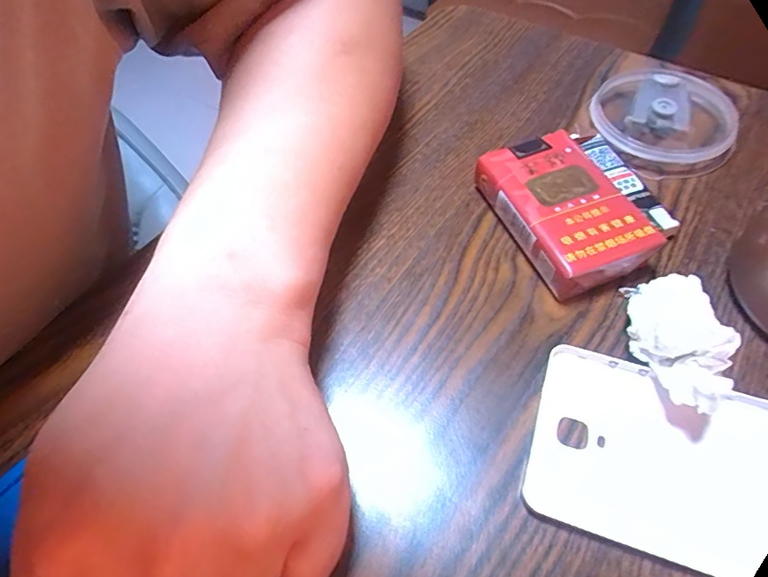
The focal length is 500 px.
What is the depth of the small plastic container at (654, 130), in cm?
29.2
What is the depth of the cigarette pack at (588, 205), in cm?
25.2
